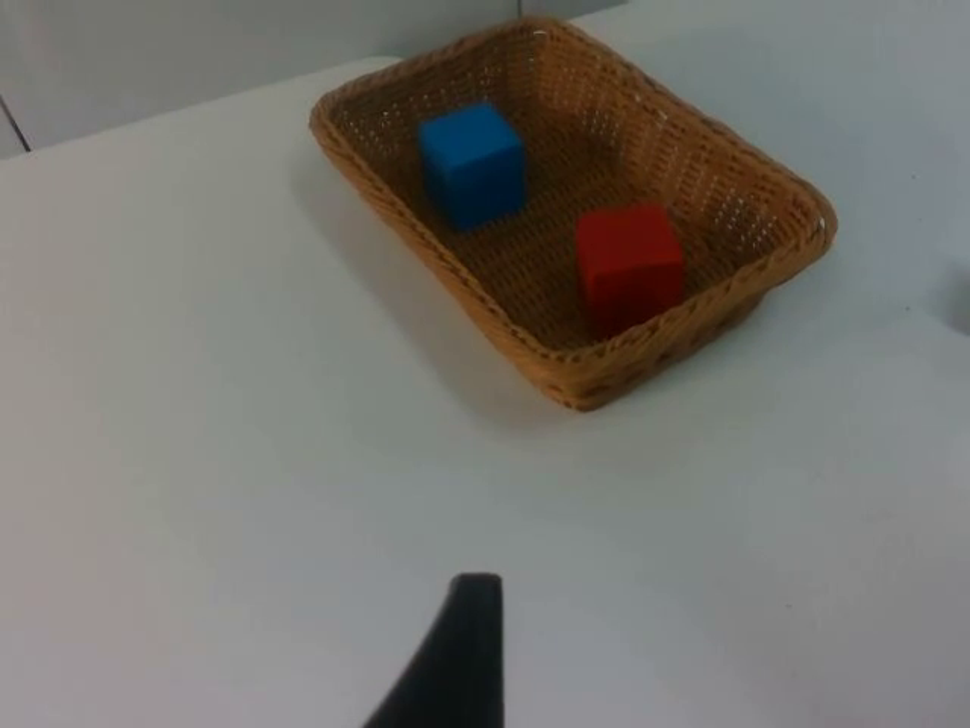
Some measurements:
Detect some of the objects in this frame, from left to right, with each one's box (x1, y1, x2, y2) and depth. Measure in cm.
brown wicker basket: [311, 18, 837, 410]; 62.2 cm
blue cube: [418, 103, 526, 232]; 55.0 cm
red cube: [576, 203, 685, 338]; 48.0 cm

